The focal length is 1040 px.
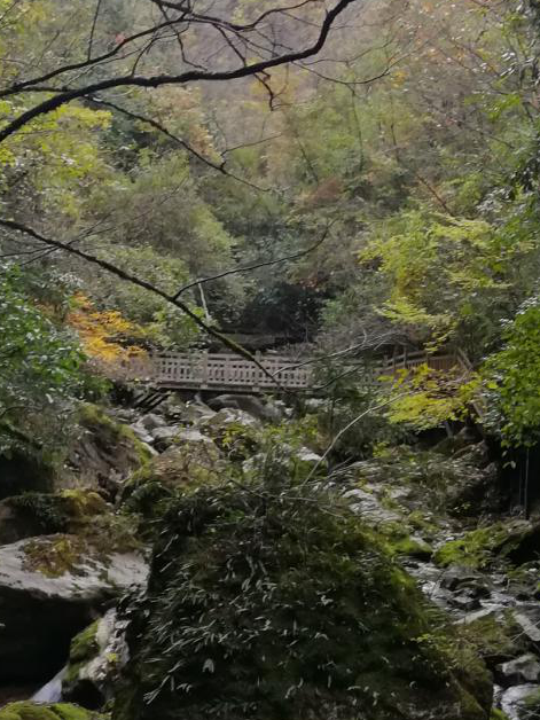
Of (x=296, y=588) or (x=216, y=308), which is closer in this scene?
(x=296, y=588)

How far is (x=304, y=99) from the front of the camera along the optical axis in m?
20.3

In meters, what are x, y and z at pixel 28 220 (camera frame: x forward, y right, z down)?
(11.97, -2.85, -1.64)

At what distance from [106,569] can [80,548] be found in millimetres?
386

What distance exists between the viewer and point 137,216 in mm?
22149

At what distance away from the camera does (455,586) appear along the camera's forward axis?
12.4 m

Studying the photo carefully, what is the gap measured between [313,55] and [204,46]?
114 inches

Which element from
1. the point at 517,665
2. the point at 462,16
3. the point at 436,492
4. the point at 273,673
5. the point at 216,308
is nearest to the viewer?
the point at 273,673

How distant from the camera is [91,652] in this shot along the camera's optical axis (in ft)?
31.4

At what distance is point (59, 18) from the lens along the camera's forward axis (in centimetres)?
898

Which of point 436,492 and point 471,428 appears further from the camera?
point 471,428

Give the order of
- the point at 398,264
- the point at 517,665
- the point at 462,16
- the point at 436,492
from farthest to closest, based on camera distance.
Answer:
the point at 462,16 > the point at 398,264 > the point at 436,492 > the point at 517,665

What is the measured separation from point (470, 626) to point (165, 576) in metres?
4.57

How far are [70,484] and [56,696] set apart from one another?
4.80 metres

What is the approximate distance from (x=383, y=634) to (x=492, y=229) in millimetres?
8969

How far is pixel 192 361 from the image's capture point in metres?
23.3

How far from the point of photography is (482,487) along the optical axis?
53.2ft

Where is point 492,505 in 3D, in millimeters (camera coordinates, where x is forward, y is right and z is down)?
(16070, 3323, 2177)

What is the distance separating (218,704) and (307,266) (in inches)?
704

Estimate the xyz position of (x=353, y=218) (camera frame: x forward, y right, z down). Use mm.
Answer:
(22103, 1737, -3008)

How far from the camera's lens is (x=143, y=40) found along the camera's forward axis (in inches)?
278

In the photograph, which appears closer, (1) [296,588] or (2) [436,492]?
(1) [296,588]

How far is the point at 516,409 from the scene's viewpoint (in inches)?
397
